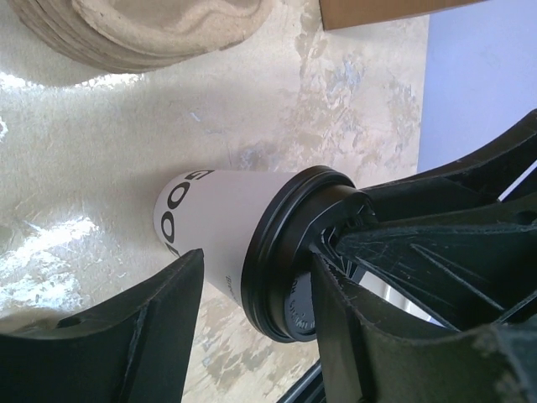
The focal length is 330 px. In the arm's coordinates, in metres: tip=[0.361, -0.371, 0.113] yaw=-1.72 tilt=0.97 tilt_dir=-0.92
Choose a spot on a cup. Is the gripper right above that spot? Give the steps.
Cup: pixel (211, 227)
Spot straight below the gripper: (255, 258)
Error right in the image ~ -0.003 m
Error up in the image ~ 0.009 m
Image right, in the arm's axes = (cos(yaw), sin(yaw)) = (cos(-1.72), sin(-1.72)) = (-0.149, -0.989)
Image up, in the arm's axes = (-sin(yaw), cos(yaw)) = (0.989, -0.149)
Move = error right * image right + error up * image up = -0.003 * (-0.149, -0.989) + 0.009 * (0.989, -0.149) = (0.009, 0.002) m
Goal = tip + move = (0.361, -0.371) + (0.009, 0.002) = (0.370, -0.369) m
Distance to move = sqrt(0.009**2 + 0.002**2) = 0.009 m
Lined up (within 0.02 m)? 0.009 < 0.02, so yes
